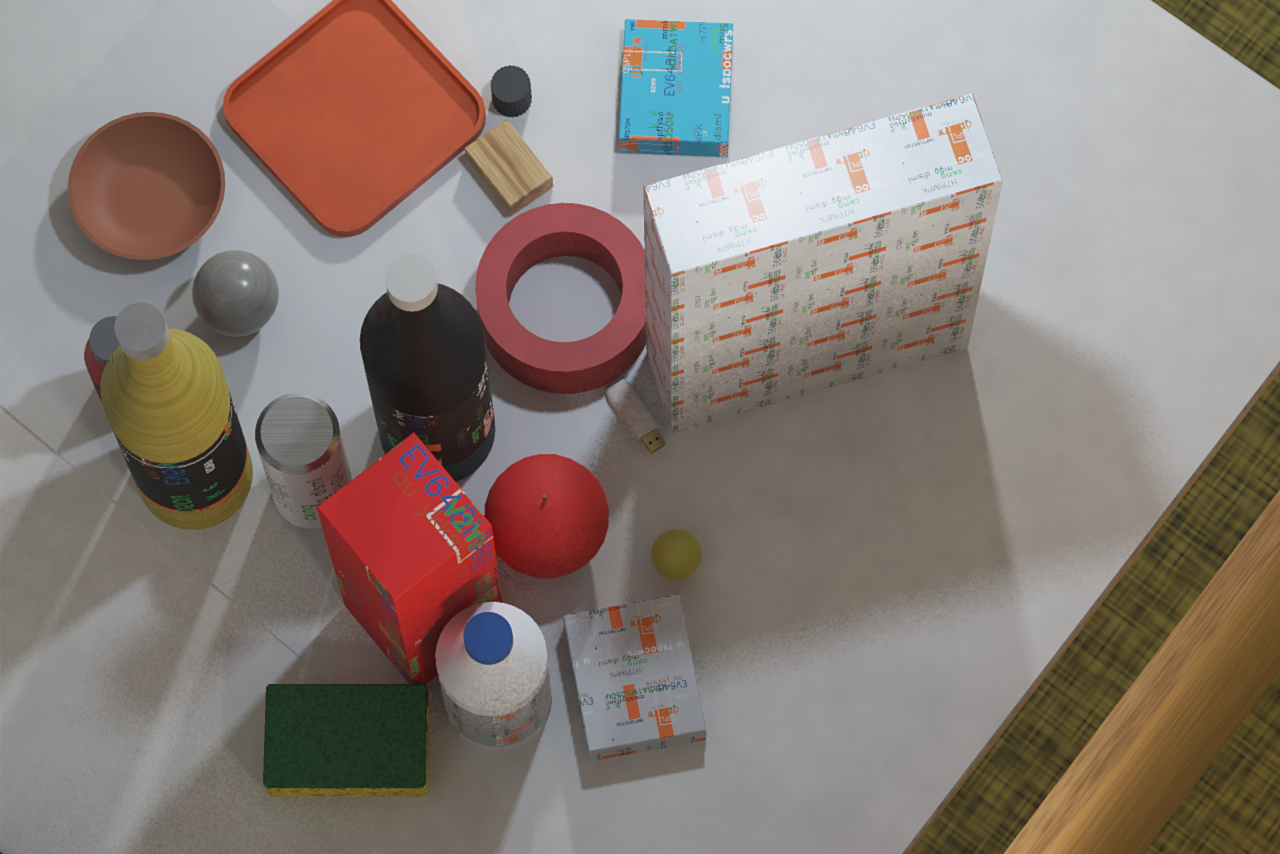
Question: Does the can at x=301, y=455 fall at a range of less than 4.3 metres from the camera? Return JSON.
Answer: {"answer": true}

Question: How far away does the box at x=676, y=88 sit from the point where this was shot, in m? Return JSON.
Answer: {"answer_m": 2.84}

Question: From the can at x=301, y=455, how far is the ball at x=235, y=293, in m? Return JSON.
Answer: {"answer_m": 0.16}

